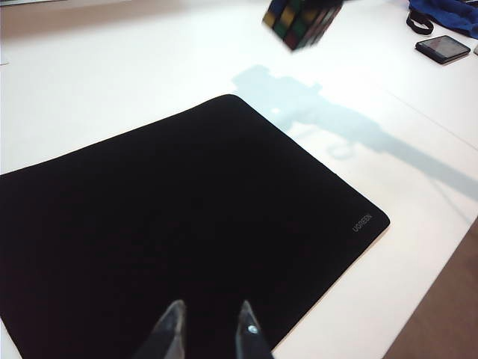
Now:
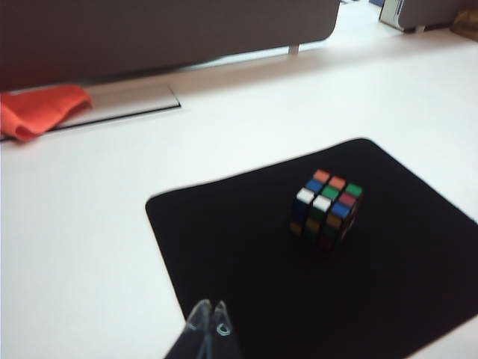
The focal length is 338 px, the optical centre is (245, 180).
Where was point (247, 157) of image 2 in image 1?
[96, 125]
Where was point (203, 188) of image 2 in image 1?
[36, 173]
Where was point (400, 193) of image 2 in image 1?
[270, 154]
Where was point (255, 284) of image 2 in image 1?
[117, 288]
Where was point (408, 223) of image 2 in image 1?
[279, 185]
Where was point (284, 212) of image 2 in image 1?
[149, 191]
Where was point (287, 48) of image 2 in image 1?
out of view
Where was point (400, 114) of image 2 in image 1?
[264, 67]
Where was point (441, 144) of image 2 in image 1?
[303, 99]
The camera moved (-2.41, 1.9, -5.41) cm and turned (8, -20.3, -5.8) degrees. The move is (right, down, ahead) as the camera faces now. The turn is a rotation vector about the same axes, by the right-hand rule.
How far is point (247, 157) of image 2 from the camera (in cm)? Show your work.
Match in image 1: (96, 125)
Lens distortion: small
Corrected for the turn = (96, 125) rotated by (-8, 20.3, 5.8) degrees = (229, 168)
Shift in x = 229 - 247 = -18 px
Pixels from centre = 229 - 245 = -16 px
Depth = (focal length · move right - pixels from centre · move ahead) / shift = (338 · (-2.41) - (-16) · (-5.41)) / (-18) = (-814.58 - 86.56) / (-18) = -901.14 / (-18) = 50.1 cm
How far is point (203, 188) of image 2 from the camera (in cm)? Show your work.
Match in image 1: (36, 173)
Lens distortion: small
Corrected for the turn = (36, 173) rotated by (-8, 20.3, 5.8) degrees = (176, 206)
Shift in x = 176 - 203 = -27 px
Pixels from centre = 176 - 245 = -69 px
Depth = (focal length · move right - pixels from centre · move ahead) / shift = (338 · (-2.41) - (-69) · (-5.41)) / (-27) = (-814.58 - 373.29) / (-27) = -1187.87 / (-27) = 44.0 cm
